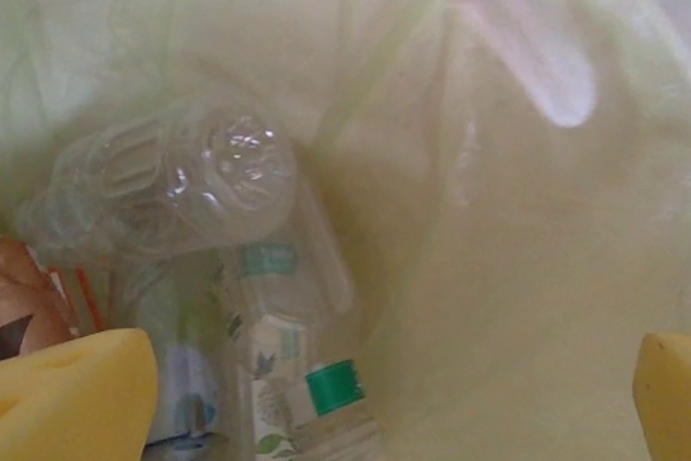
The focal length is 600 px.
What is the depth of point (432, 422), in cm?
24.2
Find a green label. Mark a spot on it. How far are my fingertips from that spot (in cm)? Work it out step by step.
Where the fingertips would meet: pixel (395, 360), depth ≈ 9.4 cm
Green label: pixel (334, 384), depth ≈ 27.6 cm
Ahead = object depth - fingertip depth = 27.6 - 9.4 = 18.2 cm
Right of the fingertips ≈ -2.6 cm
Down from the fingertips ≈ 7.8 cm
Straight-line distance = √(ahead² + right² + down²) = √(18.2² + (-2.6)² + 7.8²) = 20.0 cm
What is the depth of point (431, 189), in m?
0.258
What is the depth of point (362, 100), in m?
0.257
